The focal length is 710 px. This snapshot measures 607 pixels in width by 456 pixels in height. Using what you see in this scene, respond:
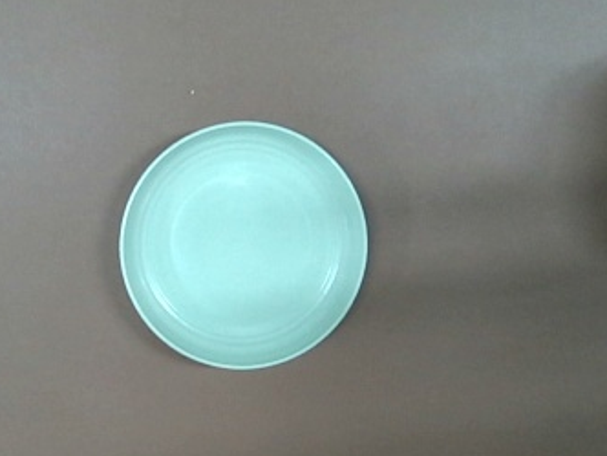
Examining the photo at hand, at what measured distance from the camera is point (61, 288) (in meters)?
0.53

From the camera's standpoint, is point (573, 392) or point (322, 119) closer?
point (322, 119)

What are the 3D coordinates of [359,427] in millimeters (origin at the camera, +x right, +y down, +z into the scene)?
(44, 162, 575)

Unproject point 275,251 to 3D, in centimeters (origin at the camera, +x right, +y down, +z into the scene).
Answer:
(-2.3, 1.9, 54.7)

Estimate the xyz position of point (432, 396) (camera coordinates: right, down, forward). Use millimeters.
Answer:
(102, 136, 579)

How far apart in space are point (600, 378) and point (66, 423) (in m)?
0.43

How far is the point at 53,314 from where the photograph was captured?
533 mm

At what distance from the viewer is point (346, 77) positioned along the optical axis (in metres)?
0.54

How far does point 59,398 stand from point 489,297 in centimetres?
34.9

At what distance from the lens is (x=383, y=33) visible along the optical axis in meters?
0.54

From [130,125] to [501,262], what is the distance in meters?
0.30

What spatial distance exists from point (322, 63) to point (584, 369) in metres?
0.32

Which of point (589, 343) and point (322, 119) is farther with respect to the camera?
point (589, 343)

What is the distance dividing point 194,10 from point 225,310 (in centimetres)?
22.5

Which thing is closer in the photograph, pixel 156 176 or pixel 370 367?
pixel 156 176

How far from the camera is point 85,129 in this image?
521 mm

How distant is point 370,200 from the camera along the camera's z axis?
1.824 ft

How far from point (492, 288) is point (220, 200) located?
0.22 m

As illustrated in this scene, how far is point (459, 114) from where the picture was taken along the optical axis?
556mm

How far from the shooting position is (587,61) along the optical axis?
1.841 feet

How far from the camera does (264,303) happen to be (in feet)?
1.80
